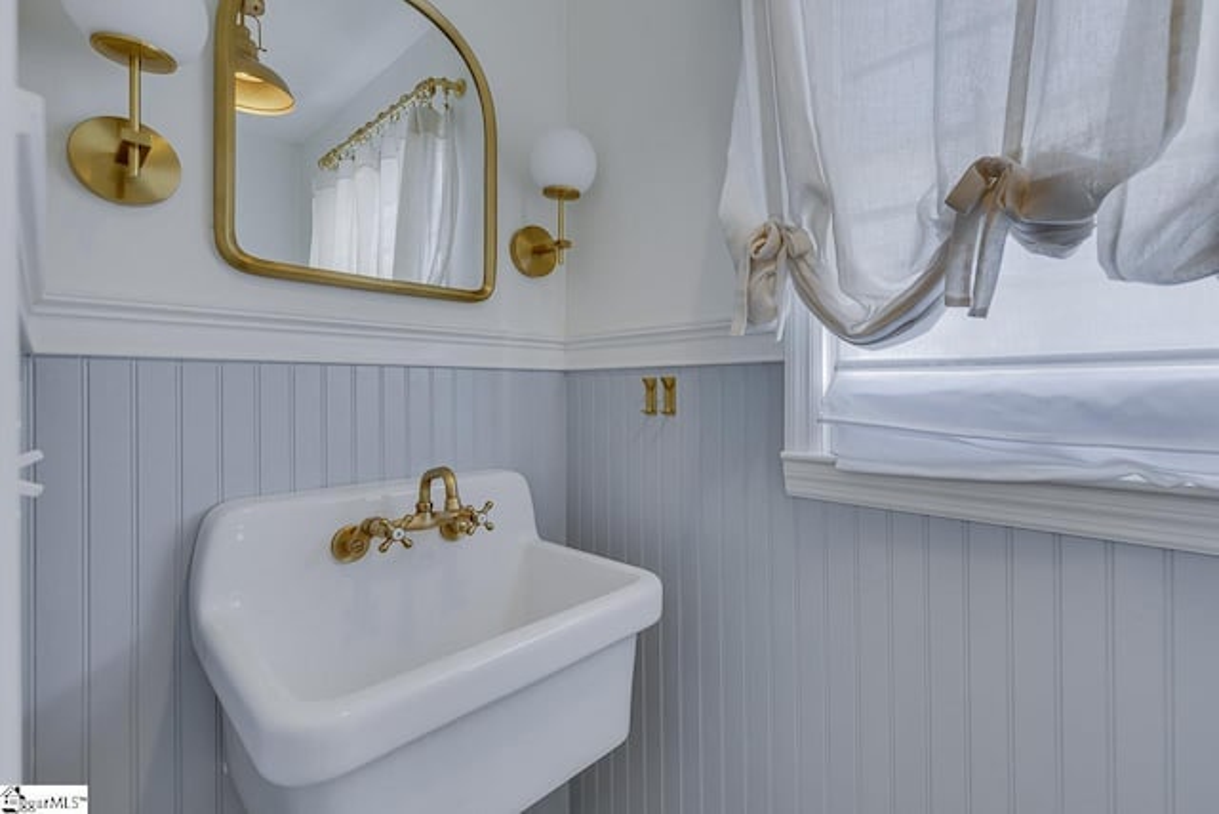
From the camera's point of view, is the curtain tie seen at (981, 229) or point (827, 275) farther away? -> Point (827, 275)
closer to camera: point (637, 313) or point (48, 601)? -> Point (48, 601)
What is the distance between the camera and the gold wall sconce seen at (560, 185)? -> 1.54 m
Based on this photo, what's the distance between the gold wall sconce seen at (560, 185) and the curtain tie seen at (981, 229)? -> 0.88 m
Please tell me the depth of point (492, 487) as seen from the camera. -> 1.49 m
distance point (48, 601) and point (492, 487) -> 0.74 m
